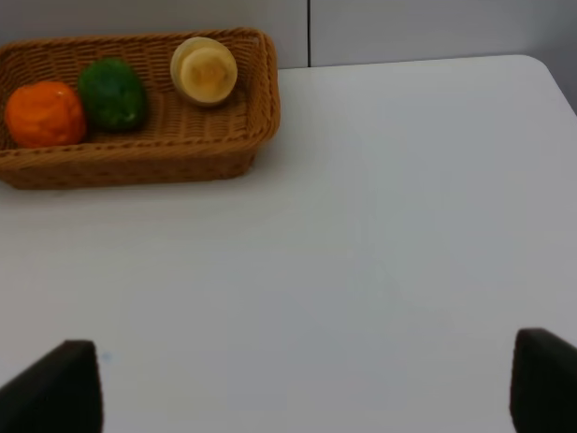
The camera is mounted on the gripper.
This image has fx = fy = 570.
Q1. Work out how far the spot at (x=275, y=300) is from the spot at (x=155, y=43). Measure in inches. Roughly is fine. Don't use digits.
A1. Thirteen inches.

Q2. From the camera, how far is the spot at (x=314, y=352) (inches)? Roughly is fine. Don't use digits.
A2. Seventeen inches.

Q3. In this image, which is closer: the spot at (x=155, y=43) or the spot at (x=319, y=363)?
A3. The spot at (x=319, y=363).

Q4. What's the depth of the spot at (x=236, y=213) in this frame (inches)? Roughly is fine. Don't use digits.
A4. Twenty-one inches.

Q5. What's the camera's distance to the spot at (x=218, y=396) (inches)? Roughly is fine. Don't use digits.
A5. Sixteen inches.

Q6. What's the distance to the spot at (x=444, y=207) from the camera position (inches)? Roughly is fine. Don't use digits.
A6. Twenty-one inches.

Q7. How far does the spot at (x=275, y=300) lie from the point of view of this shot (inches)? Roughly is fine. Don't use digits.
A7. Eighteen inches.

